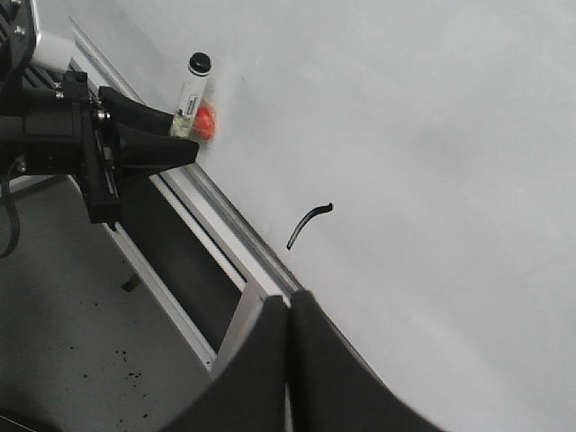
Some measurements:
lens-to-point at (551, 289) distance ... 0.201 meters
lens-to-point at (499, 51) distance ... 0.172 meters
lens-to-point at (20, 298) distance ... 1.109 meters
